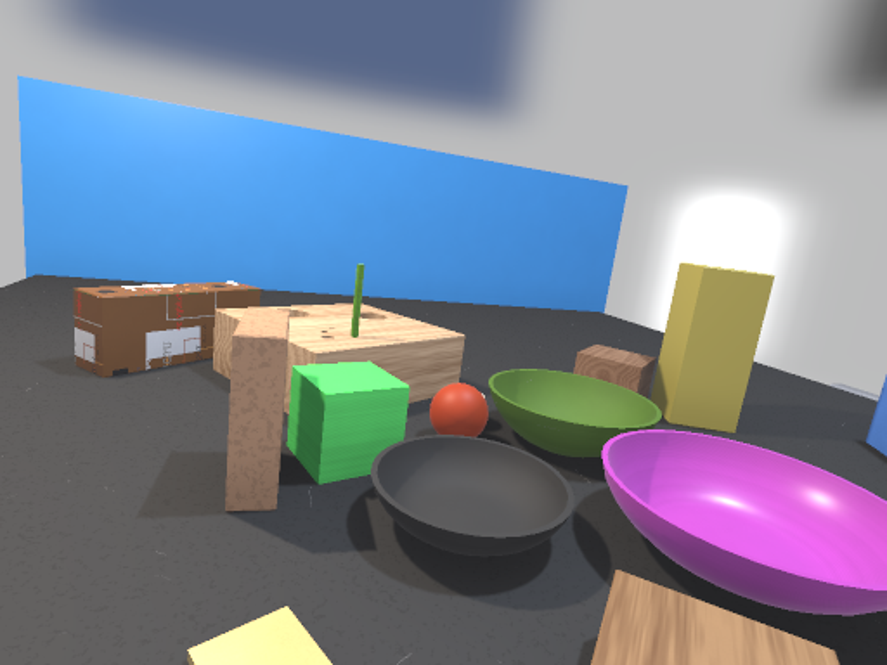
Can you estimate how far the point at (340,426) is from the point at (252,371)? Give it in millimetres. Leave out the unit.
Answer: 64
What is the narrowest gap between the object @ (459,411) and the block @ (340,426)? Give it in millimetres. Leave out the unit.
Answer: 37
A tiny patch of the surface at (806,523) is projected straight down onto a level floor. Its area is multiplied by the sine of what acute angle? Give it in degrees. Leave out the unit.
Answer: 53
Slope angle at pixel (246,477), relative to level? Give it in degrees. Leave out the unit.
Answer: 90
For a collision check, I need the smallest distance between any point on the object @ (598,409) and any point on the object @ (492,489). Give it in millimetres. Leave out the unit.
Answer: 36
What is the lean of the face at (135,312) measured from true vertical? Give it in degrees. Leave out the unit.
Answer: 0
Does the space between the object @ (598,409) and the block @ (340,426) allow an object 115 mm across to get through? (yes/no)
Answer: No
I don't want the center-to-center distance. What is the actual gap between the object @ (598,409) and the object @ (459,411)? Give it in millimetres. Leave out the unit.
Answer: 7
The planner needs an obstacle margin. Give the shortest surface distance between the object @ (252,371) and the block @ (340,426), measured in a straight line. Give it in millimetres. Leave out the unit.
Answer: 6
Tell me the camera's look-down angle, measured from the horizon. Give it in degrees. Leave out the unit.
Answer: 12
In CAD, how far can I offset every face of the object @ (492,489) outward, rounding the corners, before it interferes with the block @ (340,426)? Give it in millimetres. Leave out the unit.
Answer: 12
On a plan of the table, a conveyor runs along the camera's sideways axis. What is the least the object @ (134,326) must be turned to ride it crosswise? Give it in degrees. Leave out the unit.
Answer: 28
